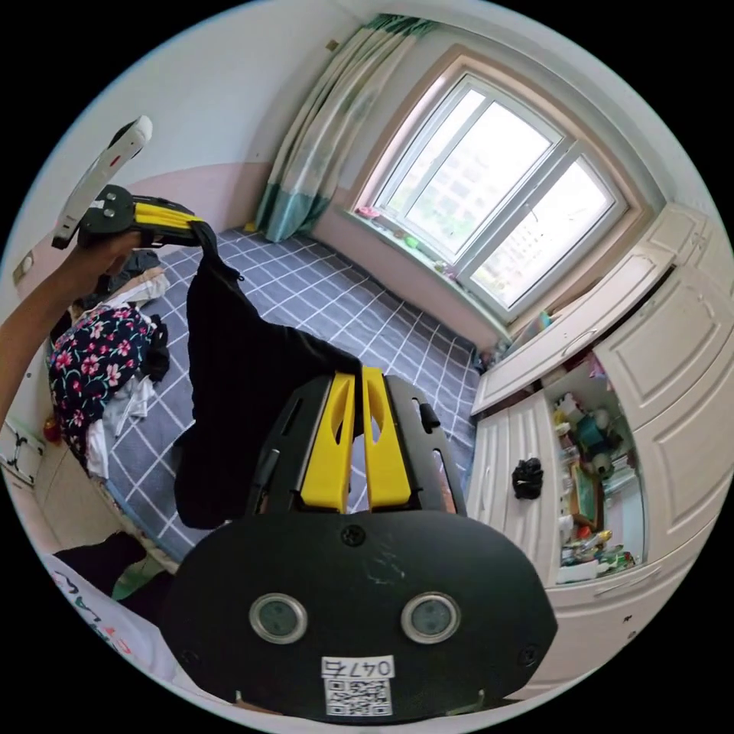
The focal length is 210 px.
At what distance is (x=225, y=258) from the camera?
3.359 ft

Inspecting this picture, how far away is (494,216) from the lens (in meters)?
1.047

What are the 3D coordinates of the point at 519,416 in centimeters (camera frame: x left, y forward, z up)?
(-75.0, 91.4, -22.0)

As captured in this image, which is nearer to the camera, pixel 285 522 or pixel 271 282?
pixel 285 522

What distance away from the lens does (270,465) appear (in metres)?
0.066

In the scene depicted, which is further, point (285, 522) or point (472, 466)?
point (472, 466)

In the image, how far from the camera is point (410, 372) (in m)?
1.218

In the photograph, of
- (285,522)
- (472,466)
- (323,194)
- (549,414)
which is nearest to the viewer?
(285,522)

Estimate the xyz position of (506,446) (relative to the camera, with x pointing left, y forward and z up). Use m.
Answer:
(-0.657, 0.879, -0.355)

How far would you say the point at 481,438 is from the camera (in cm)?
107.7

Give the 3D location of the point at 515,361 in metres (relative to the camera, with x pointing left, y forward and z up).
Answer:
(-0.901, 1.152, 0.069)

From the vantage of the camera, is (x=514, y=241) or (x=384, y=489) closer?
(x=384, y=489)

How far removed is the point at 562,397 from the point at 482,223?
1287 mm

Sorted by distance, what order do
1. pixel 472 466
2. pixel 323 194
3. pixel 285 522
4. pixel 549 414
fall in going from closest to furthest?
pixel 285 522 < pixel 549 414 < pixel 472 466 < pixel 323 194

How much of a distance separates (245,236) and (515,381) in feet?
6.482

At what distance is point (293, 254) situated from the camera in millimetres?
1305

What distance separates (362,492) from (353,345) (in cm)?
71.9

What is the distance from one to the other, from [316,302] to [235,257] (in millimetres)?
619

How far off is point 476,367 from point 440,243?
981 mm

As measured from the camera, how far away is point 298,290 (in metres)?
1.155

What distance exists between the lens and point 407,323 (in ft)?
4.775

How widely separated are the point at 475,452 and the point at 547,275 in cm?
127.1

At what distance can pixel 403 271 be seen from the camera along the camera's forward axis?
1398 mm
